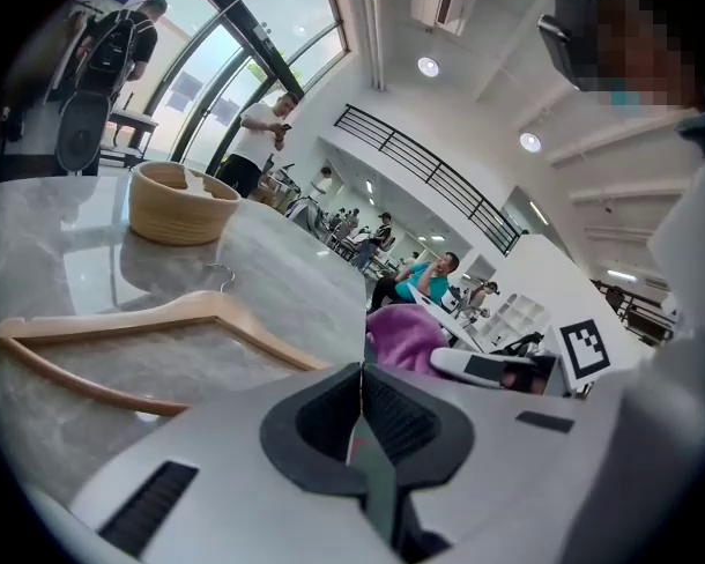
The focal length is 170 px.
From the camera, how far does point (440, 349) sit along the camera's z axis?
0.177 m

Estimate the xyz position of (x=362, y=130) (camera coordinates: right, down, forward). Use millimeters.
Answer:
(238, -4185, 3872)

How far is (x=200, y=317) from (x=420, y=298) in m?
1.458

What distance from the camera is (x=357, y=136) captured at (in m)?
3.900

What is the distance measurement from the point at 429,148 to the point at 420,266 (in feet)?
12.922

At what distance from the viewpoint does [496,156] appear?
335.5 cm

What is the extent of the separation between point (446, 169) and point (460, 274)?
285.9 cm

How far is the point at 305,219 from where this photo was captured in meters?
1.778

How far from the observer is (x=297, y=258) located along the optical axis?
51.5 cm

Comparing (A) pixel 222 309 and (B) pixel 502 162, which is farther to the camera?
(B) pixel 502 162

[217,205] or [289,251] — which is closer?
[217,205]

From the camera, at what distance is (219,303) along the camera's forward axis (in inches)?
7.63

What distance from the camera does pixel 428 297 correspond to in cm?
169.0

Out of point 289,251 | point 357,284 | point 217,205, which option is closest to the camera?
point 217,205

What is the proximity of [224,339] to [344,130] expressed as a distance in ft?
18.617

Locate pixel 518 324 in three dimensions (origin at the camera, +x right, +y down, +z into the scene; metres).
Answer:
(3.085, 0.815, 2.464)

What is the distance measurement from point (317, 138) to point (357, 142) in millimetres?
1119

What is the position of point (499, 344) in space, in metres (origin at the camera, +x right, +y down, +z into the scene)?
(2.818, 1.238, 2.646)

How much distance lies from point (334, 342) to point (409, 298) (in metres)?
1.566

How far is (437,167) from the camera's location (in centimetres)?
374.8

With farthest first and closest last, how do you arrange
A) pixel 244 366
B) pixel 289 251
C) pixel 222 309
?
pixel 289 251
pixel 222 309
pixel 244 366

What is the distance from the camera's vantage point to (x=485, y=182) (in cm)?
362.8
